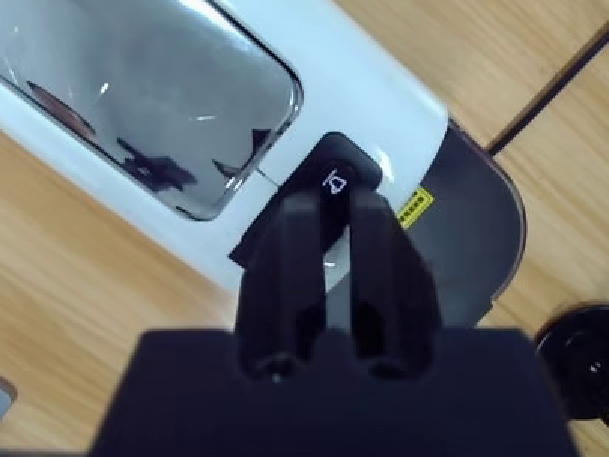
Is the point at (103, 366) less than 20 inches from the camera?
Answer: Yes
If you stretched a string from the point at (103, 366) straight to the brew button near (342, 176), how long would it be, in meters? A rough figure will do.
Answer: 0.35 meters
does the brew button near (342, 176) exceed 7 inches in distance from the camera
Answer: No
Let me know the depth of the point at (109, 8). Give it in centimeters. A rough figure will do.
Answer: 11 centimeters
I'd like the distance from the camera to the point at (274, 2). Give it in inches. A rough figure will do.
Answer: 5 inches
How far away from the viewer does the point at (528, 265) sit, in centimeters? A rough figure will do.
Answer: 36 centimeters
